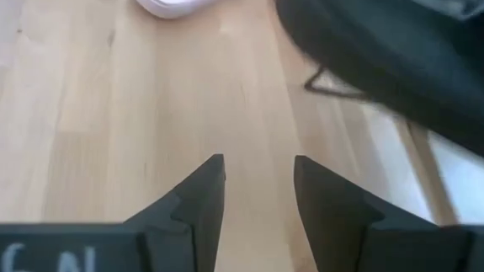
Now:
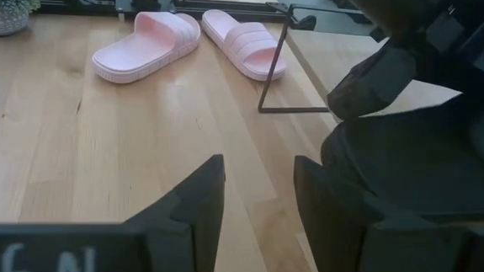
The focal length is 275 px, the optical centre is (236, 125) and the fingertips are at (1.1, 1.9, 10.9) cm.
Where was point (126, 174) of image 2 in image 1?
[164, 138]
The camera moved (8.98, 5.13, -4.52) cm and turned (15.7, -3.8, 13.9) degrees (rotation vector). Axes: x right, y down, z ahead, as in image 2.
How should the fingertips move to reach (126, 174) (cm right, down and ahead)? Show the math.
Same point in image 1: (164, 138)
Lens distortion: small
With the camera's turn undone = (164, 138) rotated by (-15.7, 3.8, -13.9) degrees = (194, 231)
Disparity in x = 194 - 126 = 68 px
Pixels from centre = 194 - 236 = -42 px
Depth = (focal length * move right - pixels from centre * move ahead) / disparity = (275 * 8.98 - (-42) * (-4.52)) / 68 = (2469.5 - 189.84) / 68 = 2279.66 / 68 = 33.5 cm
Right of the camera = (x - centre x) * depth / focal length = (126 - 236) * 33.5 / 275 = -13.4 cm
Down from the camera = (y - centre y) * depth / focal length = (174 - 125) * 33.5 / 275 = 6.0 cm
Offset = (right, down, depth) - fingertips = (-13.4, 6.0, 33.5) - (1.1, 1.9, 10.9) = (-14.5, 4.1, 22.6) cm
Would closing now pinch that exact spot? no
